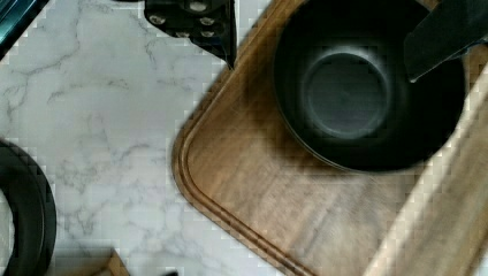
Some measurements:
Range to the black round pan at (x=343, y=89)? About 36.5 cm.
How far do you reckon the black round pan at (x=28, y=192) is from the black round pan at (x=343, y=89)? Looks like 31.9 cm.
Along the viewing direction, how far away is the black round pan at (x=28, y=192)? That's 32.9 cm.
